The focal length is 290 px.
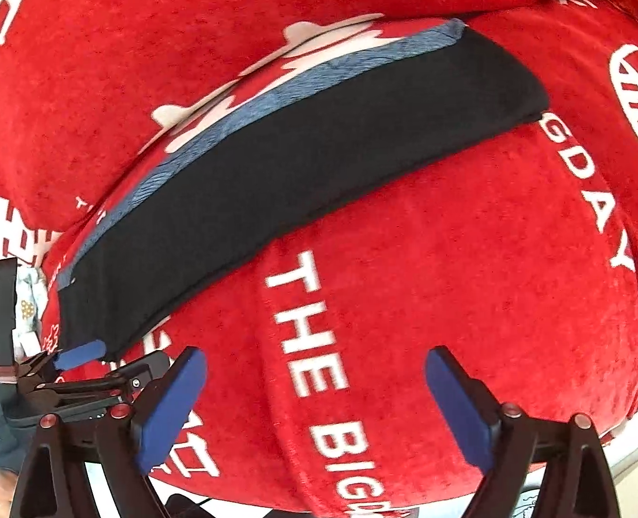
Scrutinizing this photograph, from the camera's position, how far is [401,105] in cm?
21.7

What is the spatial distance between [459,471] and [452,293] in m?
0.14

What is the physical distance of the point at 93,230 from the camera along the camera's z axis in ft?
1.23

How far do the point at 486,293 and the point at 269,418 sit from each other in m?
0.19

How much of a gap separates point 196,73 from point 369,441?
41.9 centimetres

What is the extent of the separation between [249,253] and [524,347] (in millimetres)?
230

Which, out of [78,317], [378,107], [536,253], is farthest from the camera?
[78,317]

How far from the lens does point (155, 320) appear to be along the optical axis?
0.926ft

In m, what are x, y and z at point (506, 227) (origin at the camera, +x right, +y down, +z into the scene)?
(0.136, -0.024, 0.178)

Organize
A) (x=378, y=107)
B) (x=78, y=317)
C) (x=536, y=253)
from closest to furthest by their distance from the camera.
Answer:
(x=536, y=253) → (x=378, y=107) → (x=78, y=317)

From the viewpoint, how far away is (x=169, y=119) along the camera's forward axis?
1.071 ft

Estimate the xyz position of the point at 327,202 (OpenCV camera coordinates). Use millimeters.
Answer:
(7, -45, 225)

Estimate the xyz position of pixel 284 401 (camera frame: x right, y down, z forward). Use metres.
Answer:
(-0.027, 0.111, 0.207)

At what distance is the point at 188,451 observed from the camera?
248 mm

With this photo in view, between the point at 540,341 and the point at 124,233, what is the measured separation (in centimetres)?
46.5

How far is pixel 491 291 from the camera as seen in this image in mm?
174

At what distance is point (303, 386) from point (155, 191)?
0.29 metres

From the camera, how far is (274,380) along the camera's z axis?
21.2cm

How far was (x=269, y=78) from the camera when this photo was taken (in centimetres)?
30.6

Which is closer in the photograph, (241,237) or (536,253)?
(536,253)

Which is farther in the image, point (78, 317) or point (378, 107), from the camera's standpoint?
point (78, 317)

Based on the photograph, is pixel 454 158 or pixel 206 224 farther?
pixel 206 224

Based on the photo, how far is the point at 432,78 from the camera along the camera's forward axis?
0.689ft
